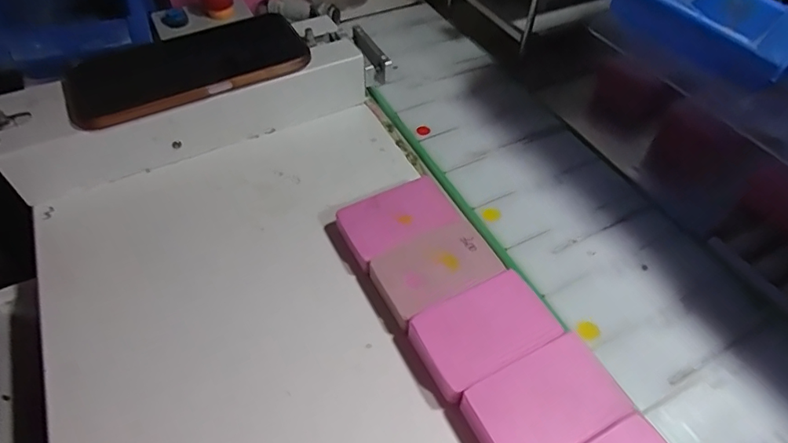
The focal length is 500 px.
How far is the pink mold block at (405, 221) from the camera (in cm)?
32.0
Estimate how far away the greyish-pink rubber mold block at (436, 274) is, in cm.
29.6
